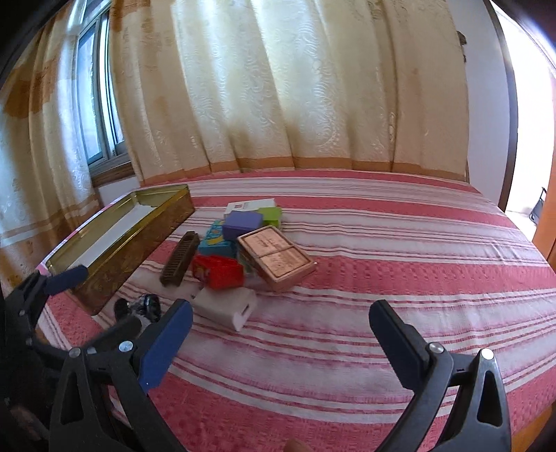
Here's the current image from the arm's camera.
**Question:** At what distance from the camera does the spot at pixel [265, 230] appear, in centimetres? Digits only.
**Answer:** 21.7

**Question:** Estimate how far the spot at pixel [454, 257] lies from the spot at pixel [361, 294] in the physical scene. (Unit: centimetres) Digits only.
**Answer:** 14.9

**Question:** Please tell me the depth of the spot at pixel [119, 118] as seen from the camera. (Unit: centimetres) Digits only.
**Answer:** 49.8

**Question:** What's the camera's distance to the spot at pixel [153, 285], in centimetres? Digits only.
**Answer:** 22.3

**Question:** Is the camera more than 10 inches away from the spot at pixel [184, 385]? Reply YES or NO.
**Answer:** NO.

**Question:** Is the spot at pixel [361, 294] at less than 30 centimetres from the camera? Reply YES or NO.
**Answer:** YES.

